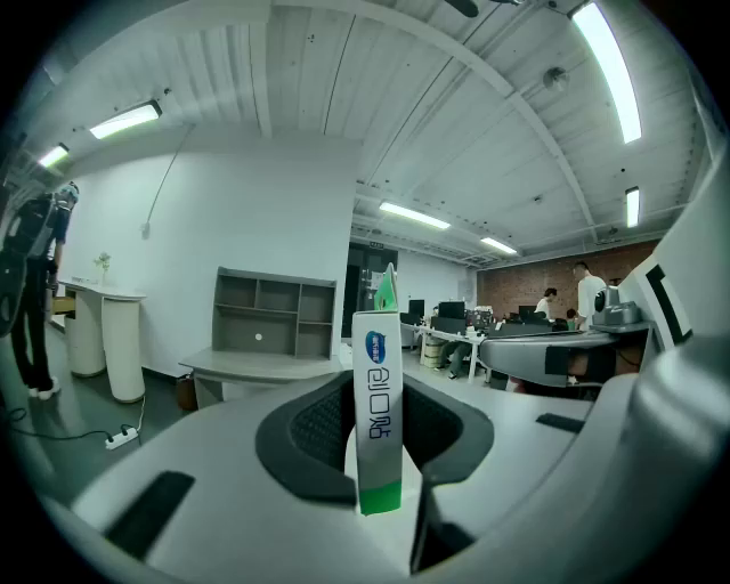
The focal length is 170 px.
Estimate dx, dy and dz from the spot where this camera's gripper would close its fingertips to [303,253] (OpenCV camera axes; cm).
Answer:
(-49.7, -32.4, 119.2)

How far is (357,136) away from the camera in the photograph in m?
1.428

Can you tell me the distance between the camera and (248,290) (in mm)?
1141

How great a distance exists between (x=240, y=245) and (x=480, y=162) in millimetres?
2579

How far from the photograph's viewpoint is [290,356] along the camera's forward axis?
1168mm

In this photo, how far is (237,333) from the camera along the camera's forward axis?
3.622 feet

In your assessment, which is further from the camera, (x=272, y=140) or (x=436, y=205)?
(x=436, y=205)

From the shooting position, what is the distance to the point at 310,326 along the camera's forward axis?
128.9 centimetres

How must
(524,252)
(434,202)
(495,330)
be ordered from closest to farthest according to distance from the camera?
(495,330) → (434,202) → (524,252)

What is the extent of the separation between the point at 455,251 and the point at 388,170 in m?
3.237

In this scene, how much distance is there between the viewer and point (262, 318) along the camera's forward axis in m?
1.174

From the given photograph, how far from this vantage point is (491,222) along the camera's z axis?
8.969ft

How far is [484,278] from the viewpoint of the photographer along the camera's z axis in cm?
479.0

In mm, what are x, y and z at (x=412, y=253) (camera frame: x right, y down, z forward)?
(1238, -913, 4443)

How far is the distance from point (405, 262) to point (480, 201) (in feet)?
7.863

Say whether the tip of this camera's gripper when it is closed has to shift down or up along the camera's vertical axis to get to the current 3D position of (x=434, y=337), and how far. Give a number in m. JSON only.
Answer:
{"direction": "down", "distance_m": 0.872}

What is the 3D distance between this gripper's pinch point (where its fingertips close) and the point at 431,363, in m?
3.359

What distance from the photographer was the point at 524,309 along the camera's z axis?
3349 millimetres

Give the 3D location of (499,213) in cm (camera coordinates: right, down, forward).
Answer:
(229.8, -128.2, 239.8)

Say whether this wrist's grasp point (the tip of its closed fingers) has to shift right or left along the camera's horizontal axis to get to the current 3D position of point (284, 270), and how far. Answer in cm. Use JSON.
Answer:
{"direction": "left", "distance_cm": 63.3}

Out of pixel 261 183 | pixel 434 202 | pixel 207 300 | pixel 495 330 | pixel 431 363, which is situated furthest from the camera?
pixel 431 363

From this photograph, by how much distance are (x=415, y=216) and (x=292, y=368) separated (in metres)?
2.239

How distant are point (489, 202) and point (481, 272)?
3354 millimetres

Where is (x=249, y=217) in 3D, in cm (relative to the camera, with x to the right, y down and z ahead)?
(-92.7, -56.4, 116.0)

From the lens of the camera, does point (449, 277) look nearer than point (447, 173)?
No

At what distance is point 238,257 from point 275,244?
11.85 inches

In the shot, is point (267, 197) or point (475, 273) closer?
point (267, 197)
